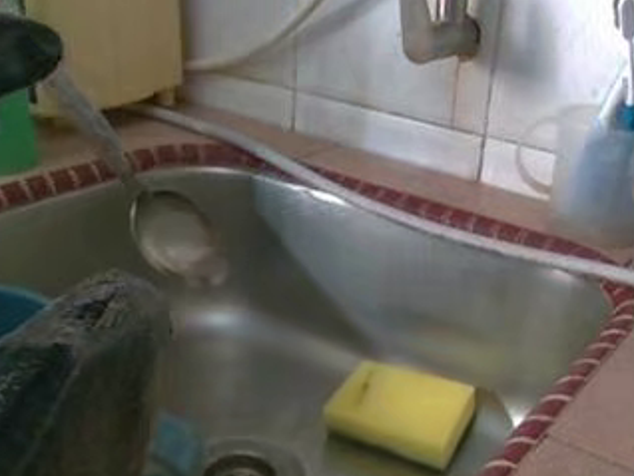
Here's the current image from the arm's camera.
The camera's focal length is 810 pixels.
**Question:** Based on this photo, what's the distance between point (164,96) and point (74,321)? Give it in m. Number only.
**Answer:** 0.695

**Question:** Camera distance of point (511,108)? Give it in m. Number only.
**Answer:** 0.592

**Question:** Work out how far point (164,96) is from the camera's viewpoint. Give it in m. Number only.
**Answer:** 0.754

**Question:** Could you estimate how far point (38,168) is from the camera? Give it in m. Number only.
**Answer:** 0.608

**Question:** Checking: how far is point (122,403) from point (38,168)? Give it in m. Number only.
**Answer:** 0.560

